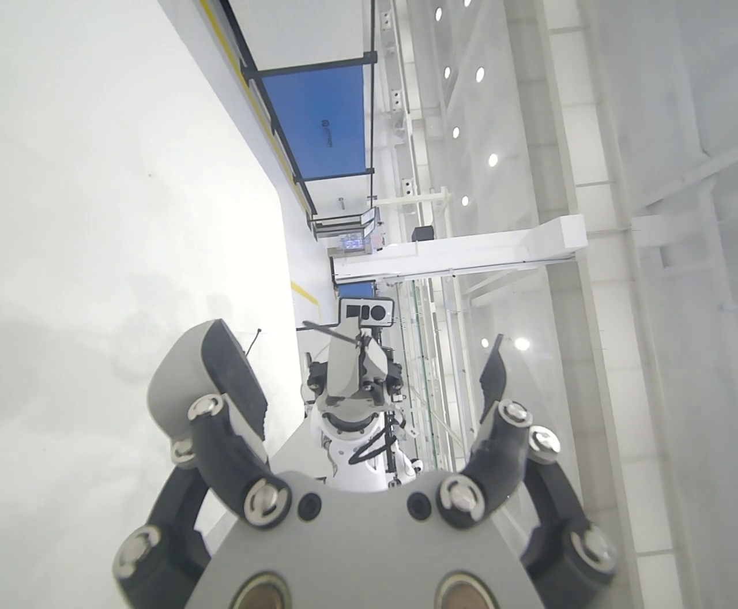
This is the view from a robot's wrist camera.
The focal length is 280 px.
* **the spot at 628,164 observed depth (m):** 2.7
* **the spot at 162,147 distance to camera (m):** 0.3
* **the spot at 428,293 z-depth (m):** 5.5
